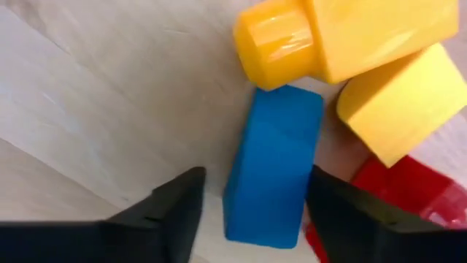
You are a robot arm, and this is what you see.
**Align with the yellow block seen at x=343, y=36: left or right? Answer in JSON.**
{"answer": "right"}

